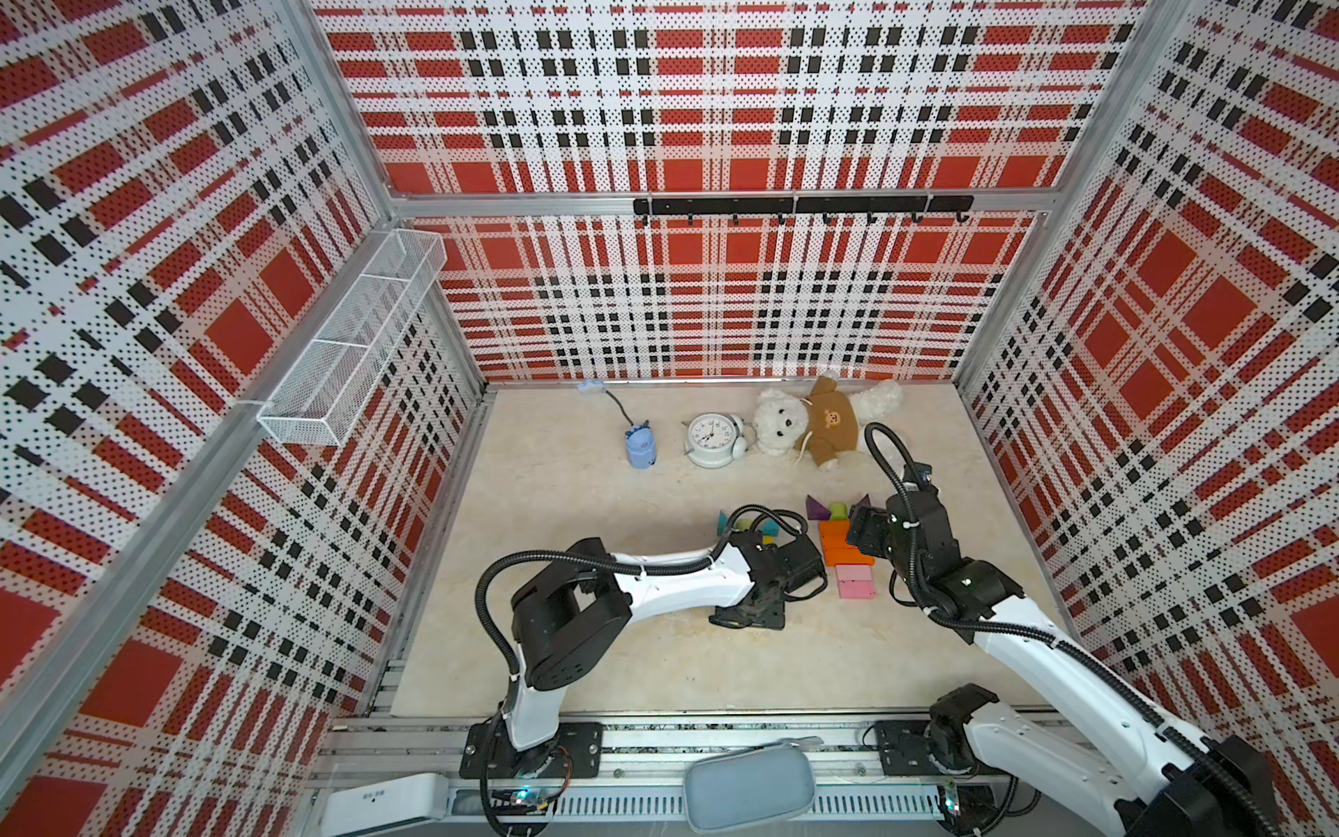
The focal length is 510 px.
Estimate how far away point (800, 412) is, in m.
1.065
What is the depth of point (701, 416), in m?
1.095
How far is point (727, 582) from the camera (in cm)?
57.3
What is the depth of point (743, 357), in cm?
125.8
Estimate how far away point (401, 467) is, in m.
0.968
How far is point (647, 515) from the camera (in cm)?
101.1
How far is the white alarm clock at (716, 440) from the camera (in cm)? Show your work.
Physical span ≈ 13.0 cm
Edges: (685, 440), (747, 440)
Apparent span = 747 - 685 = 62 px
Depth = focal length * physical span / apparent span = 510 * 13.0 / 62 = 106.9 cm
